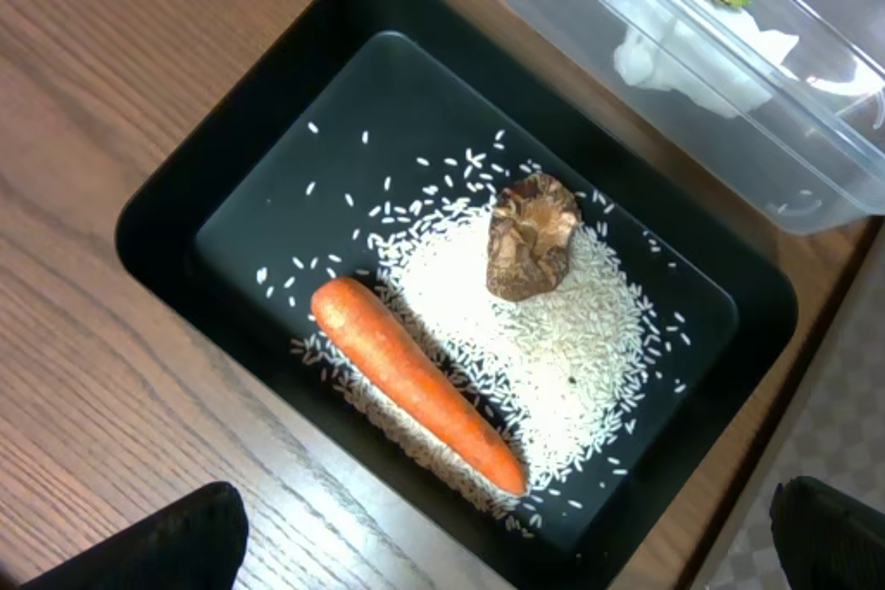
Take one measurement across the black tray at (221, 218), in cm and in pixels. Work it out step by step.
Actual size ≈ 27.2 cm
Opposite edges: (231, 93), (695, 469)
Apparent size = √((695 - 231)² + (469 - 93)²) = 597 px
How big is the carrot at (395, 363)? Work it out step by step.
Actual size ≈ 13.5 cm
Opposite edges: (322, 286), (521, 494)
Apparent size = √((521 - 322)² + (494 - 286)²) = 288 px
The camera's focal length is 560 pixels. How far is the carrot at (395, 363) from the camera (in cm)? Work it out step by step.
Depth = focal length × actual size / apparent size = 560 × 13.5 / 288 = 26.2 cm
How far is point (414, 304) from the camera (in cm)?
28.4
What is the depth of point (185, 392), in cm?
27.7
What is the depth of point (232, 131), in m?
0.264
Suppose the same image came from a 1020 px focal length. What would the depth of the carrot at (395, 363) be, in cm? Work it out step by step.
Depth = focal length × actual size / apparent size = 1020 × 13.5 / 288 = 47.8 cm
